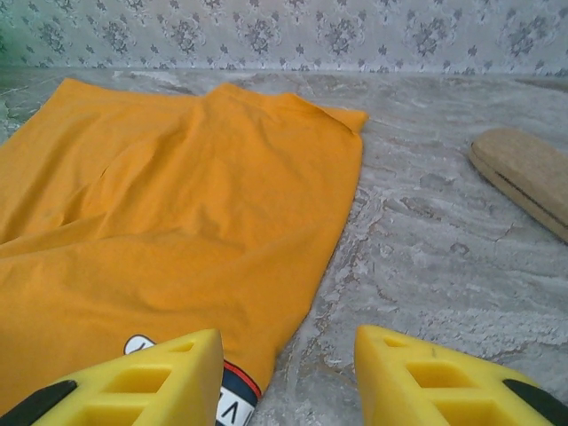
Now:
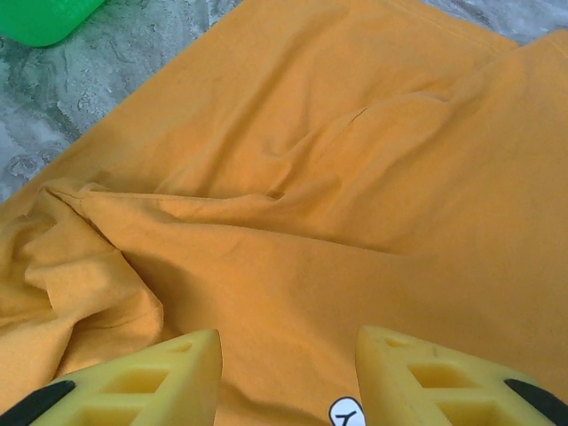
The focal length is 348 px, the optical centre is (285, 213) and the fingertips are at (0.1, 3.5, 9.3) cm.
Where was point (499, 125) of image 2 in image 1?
[196, 141]
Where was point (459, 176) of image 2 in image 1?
[181, 177]
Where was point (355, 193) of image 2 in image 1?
[110, 214]
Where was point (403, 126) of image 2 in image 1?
[135, 163]
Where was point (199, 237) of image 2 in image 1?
out of view
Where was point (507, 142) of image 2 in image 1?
[204, 148]
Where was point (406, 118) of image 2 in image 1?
[135, 157]
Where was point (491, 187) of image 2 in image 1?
[204, 176]
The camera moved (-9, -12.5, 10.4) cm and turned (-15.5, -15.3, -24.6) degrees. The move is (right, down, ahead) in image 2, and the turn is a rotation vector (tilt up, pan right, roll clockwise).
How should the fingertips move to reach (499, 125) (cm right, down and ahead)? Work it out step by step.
Same point in image 1: (196, 141)
Lens distortion: small
Corrected for the turn = (196, 141) rotated by (15.5, 15.3, 24.6) degrees = (347, 25)
Parallax in x = 347 - 499 = -152 px
Pixels from centre = 347 - 285 = 62 px
Depth = (focal length × move right - pixels from centre × move ahead) / parallax = (348 × (-9) - 62 × 10.4) / (-152) = (-3132 - 644.8) / (-152) = -3776.8 / (-152) = 24.8 cm
Right of the camera ≈ 15.4 cm
Down from the camera ≈ -6.4 cm
Offset = (right, down, depth) - fingertips = (15.4, -6.4, 24.8) - (0.1, 3.5, 9.3) = (15.3, -9.9, 15.5) cm
Would closing now pinch that exact spot? no
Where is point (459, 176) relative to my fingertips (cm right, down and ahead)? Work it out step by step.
Same point in image 1: (181, 177)
Lens distortion: small
Corrected for the turn = (181, 177) rotated by (15.5, 15.3, 24.6) degrees = (316, 59)
Parallax in x = 316 - 459 = -143 px
Pixels from centre = 316 - 285 = 31 px
Depth = (focal length × move right - pixels from centre × move ahead) / parallax = (348 × (-9) - 31 × 10.4) / (-143) = (-3132 - 322.4) / (-143) = -3454.4 / (-143) = 24.2 cm
Right of the camera ≈ 12.3 cm
Down from the camera ≈ -2.6 cm
Offset = (right, down, depth) - fingertips = (12.3, -2.6, 24.2) - (0.1, 3.5, 9.3) = (12.2, -6.1, 14.9) cm
Would closing now pinch that exact spot? no
